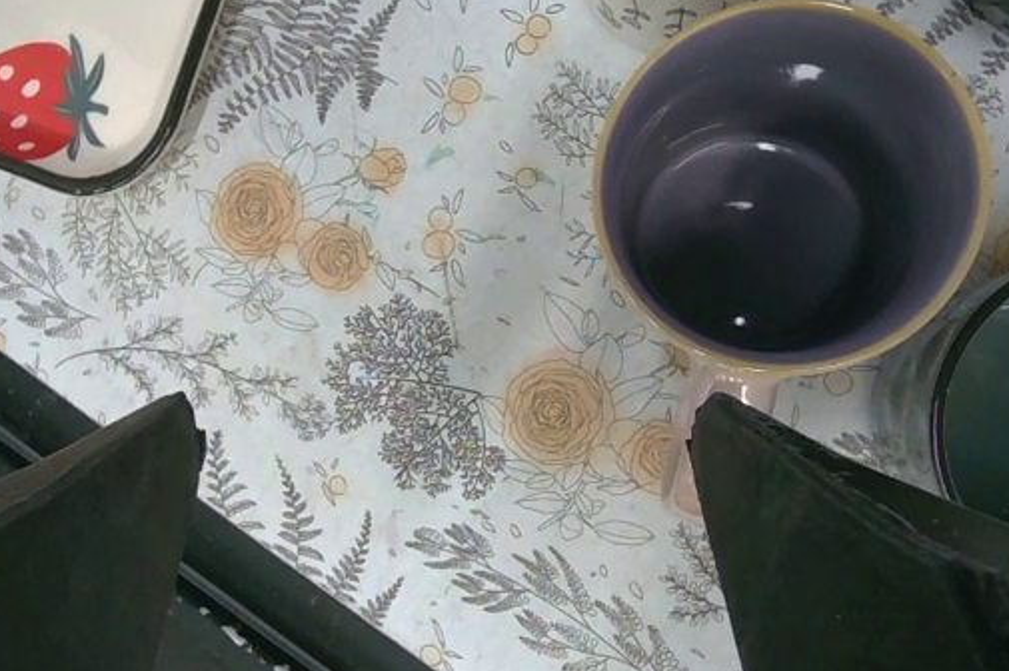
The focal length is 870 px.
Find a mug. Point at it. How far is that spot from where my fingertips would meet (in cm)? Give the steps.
Where the fingertips would meet: pixel (443, 412), depth ~ 14.9 cm
Mug: pixel (796, 160), depth ~ 29.5 cm
Ahead = object depth - fingertip depth = 29.5 - 14.9 = 14.6 cm
Right of the fingertips ~ 12.0 cm
Down from the fingertips ~ -6.8 cm
Distance = sqrt(ahead**2 + right**2 + down**2) = sqrt(14.6**2 + 12.0**2 + (-6.8)**2) = 20.1 cm
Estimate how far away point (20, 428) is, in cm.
38.4
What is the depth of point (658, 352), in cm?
31.1
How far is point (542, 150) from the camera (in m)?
0.326
